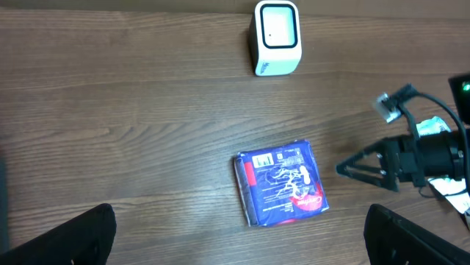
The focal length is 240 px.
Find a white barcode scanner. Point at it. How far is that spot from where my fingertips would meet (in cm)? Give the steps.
Where the fingertips would meet: at (233, 217), depth ~ 9.5 cm
White barcode scanner: at (275, 41), depth ~ 45.0 cm
Ahead = object depth - fingertip depth = 45.0 - 9.5 = 35.5 cm
Right of the fingertips ~ 7.4 cm
Down from the fingertips ~ -20.7 cm
Distance = sqrt(ahead**2 + right**2 + down**2) = sqrt(35.5**2 + 7.4**2 + (-20.7)**2) = 41.8 cm
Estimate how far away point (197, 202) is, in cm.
40.5
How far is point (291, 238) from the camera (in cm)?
41.5
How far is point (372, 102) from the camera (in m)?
0.534
